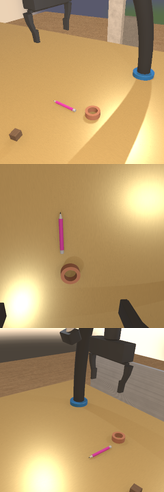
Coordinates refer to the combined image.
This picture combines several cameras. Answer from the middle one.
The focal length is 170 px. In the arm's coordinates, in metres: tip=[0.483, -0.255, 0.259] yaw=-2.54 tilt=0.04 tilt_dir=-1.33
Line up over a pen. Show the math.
Pen: pixel (61, 234)
Spot straight below the gripper: (58, 231)
Error right in the image ≈ 0.005 m
Error up in the image ≈ -0.005 m
Image right, in the arm's axes = (cos(yaw), sin(yaw)) = (cos(-2.54), sin(-2.54)) = (-0.824, -0.566)
Image up, in the arm's axes = (-sin(yaw), cos(yaw)) = (0.566, -0.824)
Move = error right · image right + error up · image up = 0.005 · (-0.824, -0.566) + (-0.005) · (0.566, -0.824) = (-0.007, 0.001) m
New position = tip + move = (0.483, -0.255) + (-0.007, 0.001) = (0.476, -0.254) m
Distance to move = √((-0.007)² + 0.001²) = 0.007 m
Lined up already (within 0.02 m)? 0.007 < 0.02, so yes
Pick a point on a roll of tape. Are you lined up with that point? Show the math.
Roll of tape: pixel (71, 278)
Spot straight below the gripper: (58, 231)
Error right in the image ≈ 0.030 m
Error up in the image ≈ -0.126 m
Image right, in the arm's axes = (cos(yaw), sin(yaw)) = (cos(-2.54), sin(-2.54)) = (-0.824, -0.566)
Image up, in the arm's axes = (-sin(yaw), cos(yaw)) = (0.566, -0.824)
Move = error right · image right + error up · image up = 0.030 · (-0.824, -0.566) + (-0.126) · (0.566, -0.824) = (-0.096, 0.087) m
New position = tip + move = (0.483, -0.255) + (-0.096, 0.087) = (0.387, -0.168) m
Distance to move = √((-0.096)² + 0.087²) = 0.130 m
Lined up (within 0.02 m)? 0.130 ≥ 0.02, so no
